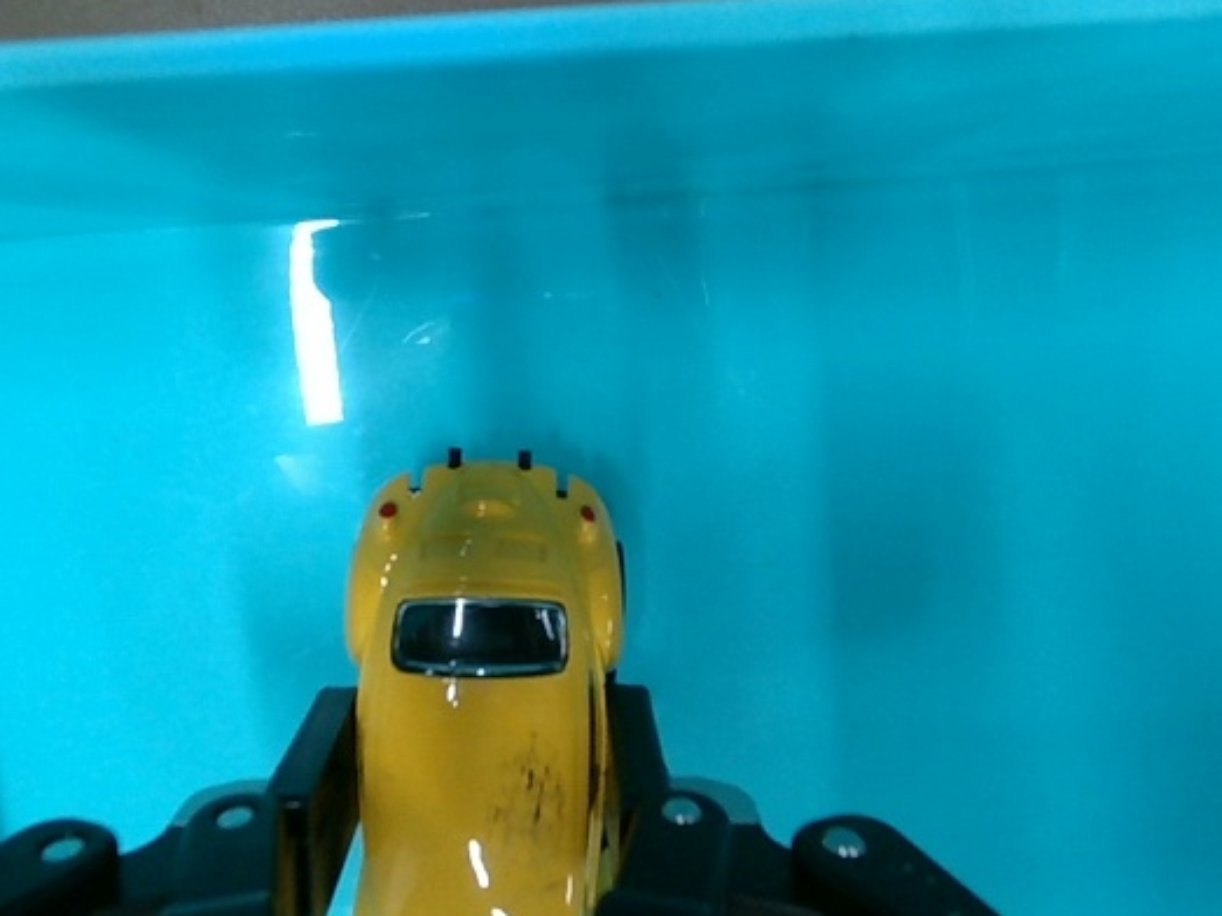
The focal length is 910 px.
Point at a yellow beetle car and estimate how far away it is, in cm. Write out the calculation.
Pixel: (487, 580)
Opposite edges: (358, 697), (603, 697)
Size in the image = 603 - 358 = 245 px
Physical size ~ 3.8 cm
Distance from the camera = focal length * physical size / size in the image = 910 * 3.8 / 245 = 14.1 cm
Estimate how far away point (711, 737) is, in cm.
19.6
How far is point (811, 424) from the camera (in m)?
0.184
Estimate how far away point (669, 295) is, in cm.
17.8
